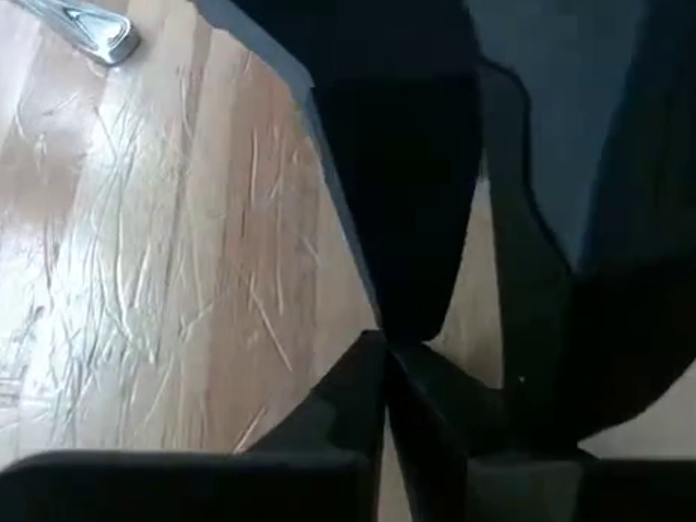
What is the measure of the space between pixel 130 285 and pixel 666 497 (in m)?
0.118

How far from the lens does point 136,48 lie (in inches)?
6.20

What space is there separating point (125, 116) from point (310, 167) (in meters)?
0.065

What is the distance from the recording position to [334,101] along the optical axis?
0.070 metres

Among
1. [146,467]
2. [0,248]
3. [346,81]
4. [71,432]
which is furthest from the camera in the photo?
[0,248]

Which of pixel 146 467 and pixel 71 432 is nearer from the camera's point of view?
pixel 146 467

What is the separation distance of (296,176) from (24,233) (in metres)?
0.081

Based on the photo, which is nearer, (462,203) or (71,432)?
(462,203)

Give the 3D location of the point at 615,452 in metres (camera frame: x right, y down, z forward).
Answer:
(0.051, 0.037, 0.093)

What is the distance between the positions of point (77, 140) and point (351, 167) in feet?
0.370

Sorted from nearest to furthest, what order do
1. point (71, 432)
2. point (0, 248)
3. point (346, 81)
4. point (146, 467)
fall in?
point (146, 467) < point (346, 81) < point (71, 432) < point (0, 248)

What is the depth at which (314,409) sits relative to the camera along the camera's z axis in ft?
0.218

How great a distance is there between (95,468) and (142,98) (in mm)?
139

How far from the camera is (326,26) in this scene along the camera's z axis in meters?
0.068

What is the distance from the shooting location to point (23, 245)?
135 mm

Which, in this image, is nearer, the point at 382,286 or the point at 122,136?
the point at 382,286

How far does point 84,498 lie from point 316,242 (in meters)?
0.087

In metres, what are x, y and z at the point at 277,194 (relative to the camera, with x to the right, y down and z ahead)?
(-0.018, -0.017, 0.125)

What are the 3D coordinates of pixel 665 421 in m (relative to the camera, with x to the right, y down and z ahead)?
(0.062, 0.031, 0.094)

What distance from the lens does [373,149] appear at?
2.93 inches

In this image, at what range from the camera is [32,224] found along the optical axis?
0.137 meters

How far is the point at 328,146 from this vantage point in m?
0.072

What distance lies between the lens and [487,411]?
0.220 ft
